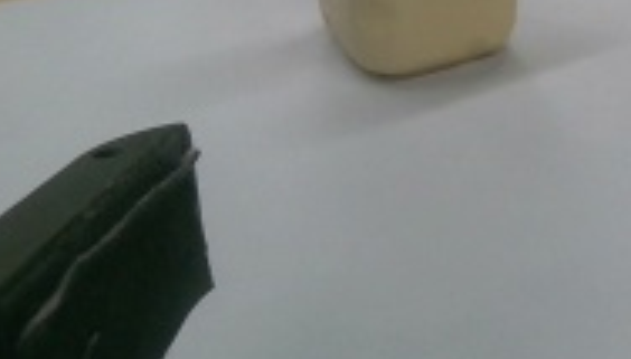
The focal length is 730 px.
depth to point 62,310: 7.2 centimetres.
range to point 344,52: 36.2 centimetres.
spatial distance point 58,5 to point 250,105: 17.0 centimetres.
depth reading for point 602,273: 22.8 centimetres.
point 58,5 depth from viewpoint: 43.9 centimetres.
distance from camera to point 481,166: 27.8 centimetres.
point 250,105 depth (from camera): 33.3 centimetres.
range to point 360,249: 25.2 centimetres.
